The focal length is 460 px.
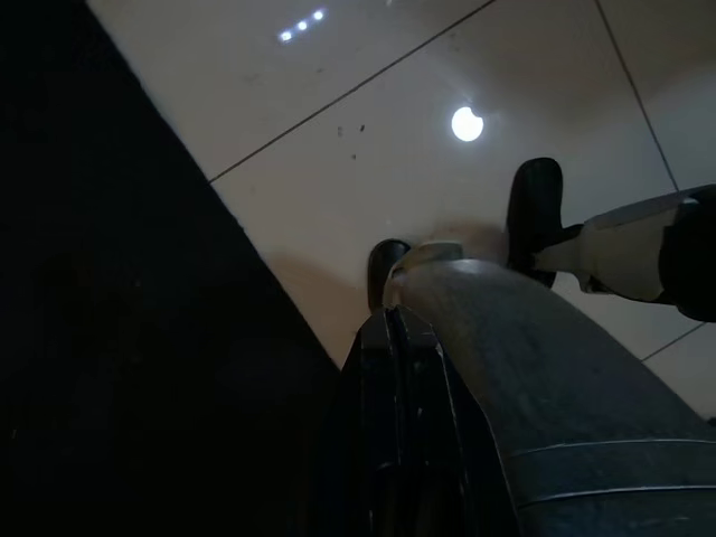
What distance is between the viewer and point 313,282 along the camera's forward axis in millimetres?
599

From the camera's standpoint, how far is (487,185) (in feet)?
1.994

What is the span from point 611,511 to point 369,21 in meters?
0.597

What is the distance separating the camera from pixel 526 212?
577 mm

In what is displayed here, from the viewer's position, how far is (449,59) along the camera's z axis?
1.920 ft

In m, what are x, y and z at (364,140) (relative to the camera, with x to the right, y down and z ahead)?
(0.003, -0.165, 0.593)

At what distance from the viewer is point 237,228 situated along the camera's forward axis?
0.604 metres

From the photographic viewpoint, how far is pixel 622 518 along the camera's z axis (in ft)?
0.283

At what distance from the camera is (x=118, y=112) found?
56.5cm

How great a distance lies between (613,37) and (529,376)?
646 millimetres

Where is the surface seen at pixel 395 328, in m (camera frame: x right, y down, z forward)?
(0.007, 0.013, 0.098)

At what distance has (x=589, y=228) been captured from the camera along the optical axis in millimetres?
434

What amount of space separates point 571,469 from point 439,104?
1.850 feet

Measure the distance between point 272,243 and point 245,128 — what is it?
148 mm

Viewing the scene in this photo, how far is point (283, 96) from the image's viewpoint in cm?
57.3

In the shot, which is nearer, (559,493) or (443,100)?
(559,493)

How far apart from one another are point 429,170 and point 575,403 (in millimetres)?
520

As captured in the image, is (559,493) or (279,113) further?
(279,113)

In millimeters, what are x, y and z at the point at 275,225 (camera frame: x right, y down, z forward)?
(-111, -54, 592)

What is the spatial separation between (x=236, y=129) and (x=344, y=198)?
16.0 cm
